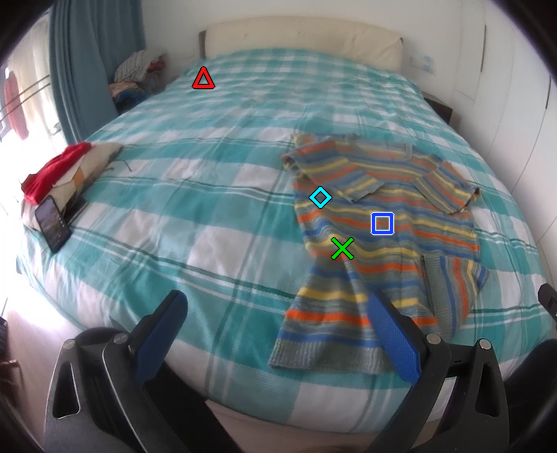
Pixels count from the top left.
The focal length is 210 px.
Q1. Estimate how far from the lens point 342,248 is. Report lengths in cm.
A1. Around 25.2 centimetres.

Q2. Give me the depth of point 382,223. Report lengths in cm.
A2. Around 29.6 centimetres.

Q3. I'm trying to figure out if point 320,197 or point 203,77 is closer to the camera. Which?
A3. Point 320,197.

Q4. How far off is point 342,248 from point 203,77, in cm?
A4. Around 157.3 centimetres.

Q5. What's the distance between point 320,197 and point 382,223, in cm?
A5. Around 10.9 centimetres.

